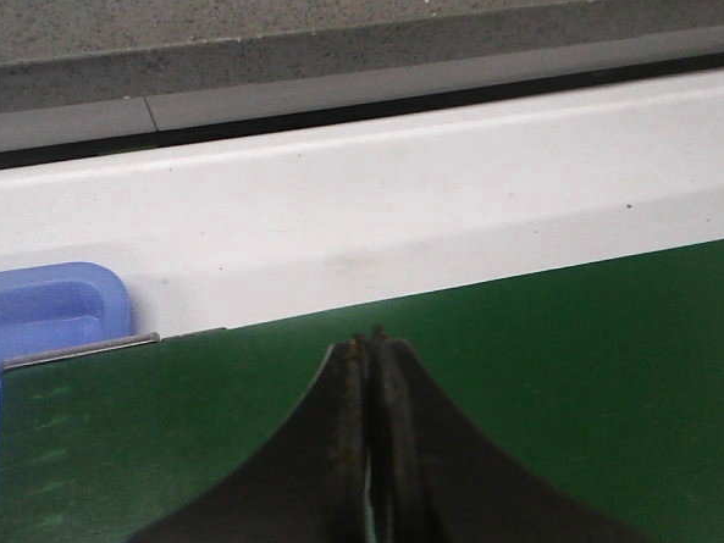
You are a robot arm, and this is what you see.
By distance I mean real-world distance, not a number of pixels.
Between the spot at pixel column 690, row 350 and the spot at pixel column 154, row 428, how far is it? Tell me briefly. I get 10.5 inches.
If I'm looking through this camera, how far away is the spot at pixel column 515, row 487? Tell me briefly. That's 2.7 inches.
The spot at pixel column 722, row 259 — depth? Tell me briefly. That's 12.9 inches.
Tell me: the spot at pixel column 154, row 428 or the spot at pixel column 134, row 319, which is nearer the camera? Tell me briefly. Looks like the spot at pixel column 154, row 428.
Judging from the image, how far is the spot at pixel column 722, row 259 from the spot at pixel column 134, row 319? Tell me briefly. approx 13.6 inches
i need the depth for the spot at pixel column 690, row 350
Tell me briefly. It's roughly 12.1 inches from the lens.
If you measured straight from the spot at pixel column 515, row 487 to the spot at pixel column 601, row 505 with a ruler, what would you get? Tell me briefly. Somewhere around 9.3 inches.
